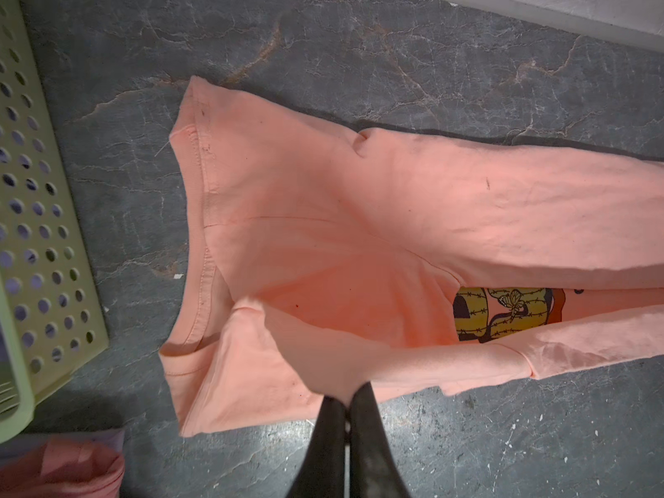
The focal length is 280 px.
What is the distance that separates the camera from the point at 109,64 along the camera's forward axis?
0.235 meters

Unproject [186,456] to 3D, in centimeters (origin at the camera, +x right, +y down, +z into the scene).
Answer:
(-12.4, 16.7, 25.5)

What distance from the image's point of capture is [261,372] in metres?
0.243

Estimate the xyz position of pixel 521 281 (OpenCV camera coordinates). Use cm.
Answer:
(21.2, 3.4, 29.8)

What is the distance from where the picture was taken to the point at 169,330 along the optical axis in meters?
0.251

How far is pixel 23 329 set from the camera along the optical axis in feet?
0.545

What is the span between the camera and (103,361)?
243 mm

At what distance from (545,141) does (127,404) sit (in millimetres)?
478

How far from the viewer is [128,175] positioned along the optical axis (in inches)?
9.49

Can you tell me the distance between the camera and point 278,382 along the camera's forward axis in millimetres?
248

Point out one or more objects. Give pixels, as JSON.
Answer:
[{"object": "pale green perforated basket", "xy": [16, 224]}]

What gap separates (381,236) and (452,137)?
121 millimetres

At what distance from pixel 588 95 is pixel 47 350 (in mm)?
539

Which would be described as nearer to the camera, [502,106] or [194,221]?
[194,221]

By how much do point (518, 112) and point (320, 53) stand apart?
0.729ft

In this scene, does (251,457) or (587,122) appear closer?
(251,457)

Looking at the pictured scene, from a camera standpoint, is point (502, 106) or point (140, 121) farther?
point (502, 106)

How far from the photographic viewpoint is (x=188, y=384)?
0.246 metres
